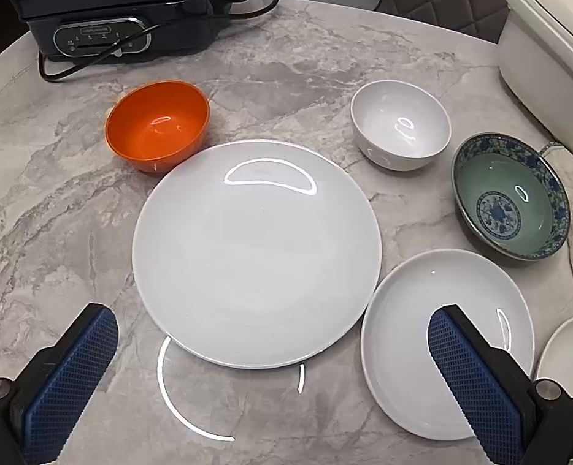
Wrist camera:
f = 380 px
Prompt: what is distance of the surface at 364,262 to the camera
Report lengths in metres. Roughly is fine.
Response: The camera is 0.35 metres from the surface at 364,262.

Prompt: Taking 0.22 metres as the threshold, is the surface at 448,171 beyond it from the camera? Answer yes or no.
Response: Yes.

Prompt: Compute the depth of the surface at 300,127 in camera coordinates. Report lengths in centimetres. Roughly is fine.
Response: About 42 centimetres from the camera.

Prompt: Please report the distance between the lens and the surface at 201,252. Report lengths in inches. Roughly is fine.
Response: 14 inches, roughly.

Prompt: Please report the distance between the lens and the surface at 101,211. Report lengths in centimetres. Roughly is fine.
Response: 37 centimetres.

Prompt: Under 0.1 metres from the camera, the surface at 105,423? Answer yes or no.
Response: No.

